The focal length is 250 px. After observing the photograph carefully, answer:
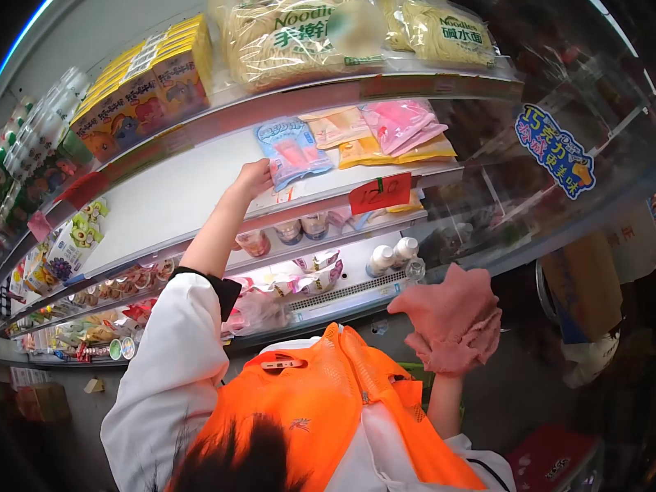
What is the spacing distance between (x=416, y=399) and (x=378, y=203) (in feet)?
1.469

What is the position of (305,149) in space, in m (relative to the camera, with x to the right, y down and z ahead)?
(-0.053, -0.219, 0.547)

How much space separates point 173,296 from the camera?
0.261m

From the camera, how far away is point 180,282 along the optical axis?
0.922 feet

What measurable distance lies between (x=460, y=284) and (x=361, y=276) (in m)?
0.743

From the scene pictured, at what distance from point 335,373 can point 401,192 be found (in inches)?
16.38

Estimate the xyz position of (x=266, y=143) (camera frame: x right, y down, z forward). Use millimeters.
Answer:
(-150, -241, 553)

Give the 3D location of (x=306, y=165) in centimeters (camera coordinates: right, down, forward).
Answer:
(-4.9, -17.4, 53.1)

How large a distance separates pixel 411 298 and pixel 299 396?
217 millimetres

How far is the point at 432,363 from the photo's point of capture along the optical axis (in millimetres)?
321

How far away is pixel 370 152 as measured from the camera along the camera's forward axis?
54.6 centimetres

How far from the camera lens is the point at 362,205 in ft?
1.874

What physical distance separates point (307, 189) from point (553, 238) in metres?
0.556

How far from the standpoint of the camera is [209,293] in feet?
0.970

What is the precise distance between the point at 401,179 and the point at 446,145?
14.9 cm

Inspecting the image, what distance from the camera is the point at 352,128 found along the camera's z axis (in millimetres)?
545

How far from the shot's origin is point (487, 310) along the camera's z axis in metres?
0.330

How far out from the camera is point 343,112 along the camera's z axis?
556mm
